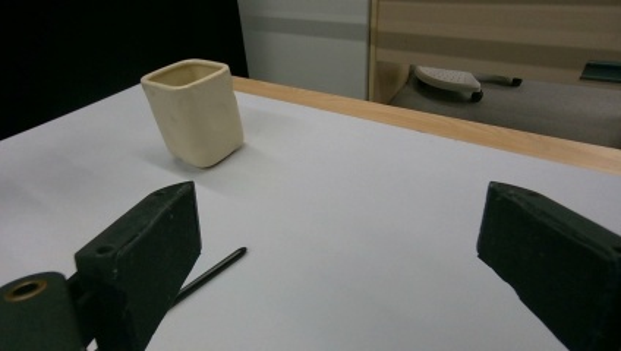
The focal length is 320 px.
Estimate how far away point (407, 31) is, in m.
1.351
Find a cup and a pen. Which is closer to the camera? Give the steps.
Cup: at (188, 87), depth: about 32.1 cm
Pen: at (208, 275), depth: about 26.3 cm
Depths: 26.3 < 32.1
Closer: pen
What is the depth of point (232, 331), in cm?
22.7
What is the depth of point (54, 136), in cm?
48.7
